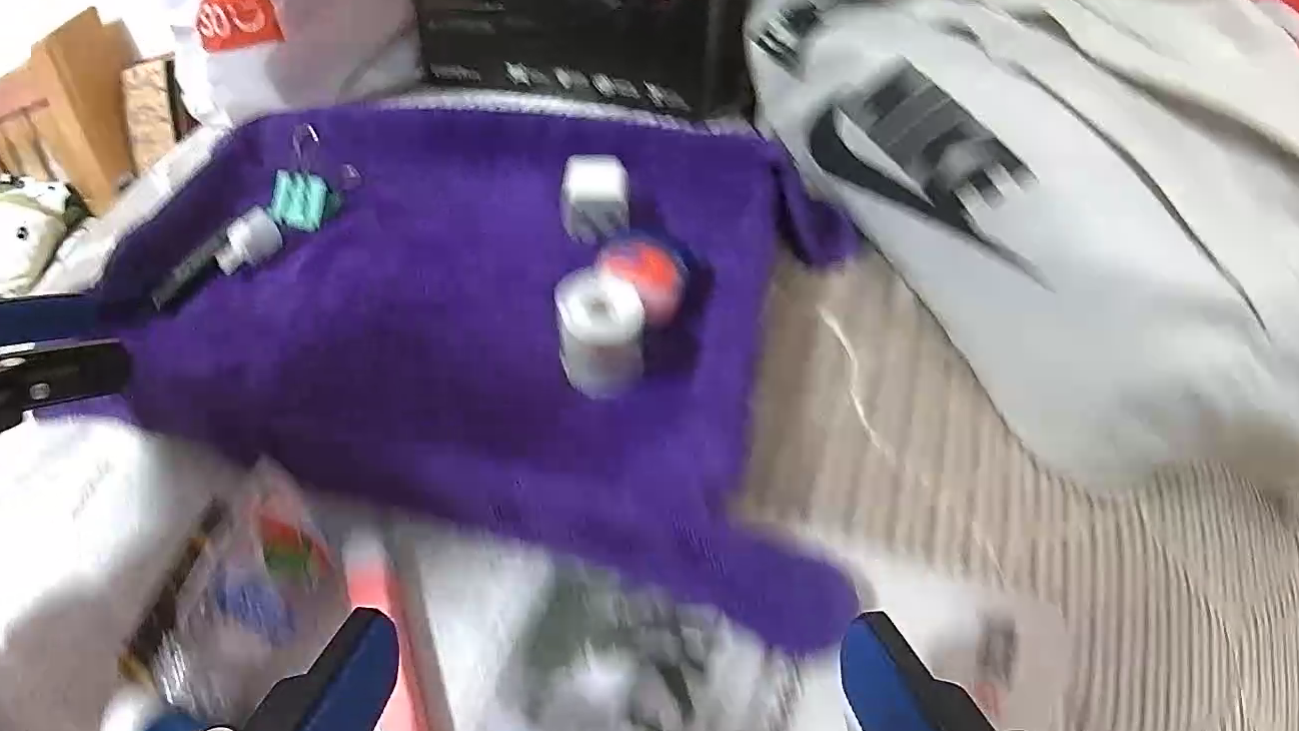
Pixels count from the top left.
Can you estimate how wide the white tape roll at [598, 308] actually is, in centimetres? 2.9
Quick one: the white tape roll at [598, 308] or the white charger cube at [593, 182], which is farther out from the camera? white charger cube
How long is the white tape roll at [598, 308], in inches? 1.8
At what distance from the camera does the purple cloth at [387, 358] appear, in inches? 9.2
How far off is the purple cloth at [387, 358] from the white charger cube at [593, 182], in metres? 0.119
